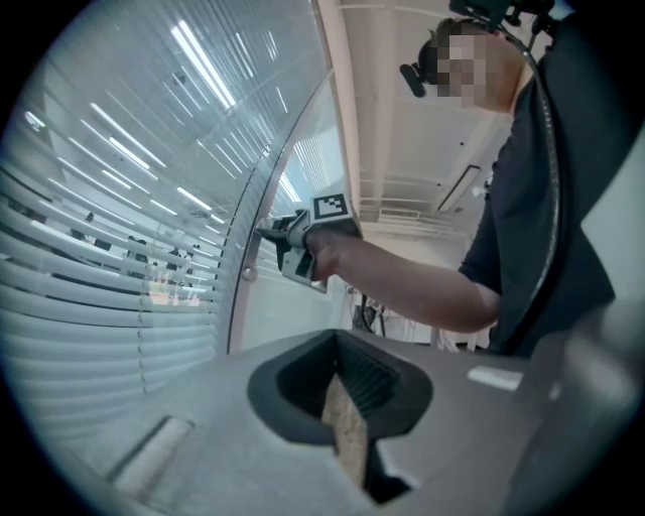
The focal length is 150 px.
Operator: Need to know how much deeper point (280, 184) is than point (326, 274). Tell me briefly.
Robot: Just about 0.223 metres.
Operator: Let me know the depth of point (390, 127). Tell me briefly.
Robot: The camera is 1.807 metres from point (390, 127).
Operator: Which one is closer up, point (224, 196) or point (315, 162)? Tell me briefly.
Robot: Point (224, 196) is closer.
Operator: I want to know how far point (423, 238) is from the camera. Tell me briefly.
Robot: 3.198 metres, roughly.
Operator: what depth is point (340, 236) at
Tell me briefly.
Robot: Roughly 0.216 metres from the viewpoint.
Operator: How far is point (423, 238) away from point (326, 274)? Tell me briefly.
Robot: Just about 3.812 metres.
Operator: distance from point (224, 196) to point (280, 184)? Tell me briefly.
Robot: Approximately 0.213 metres.
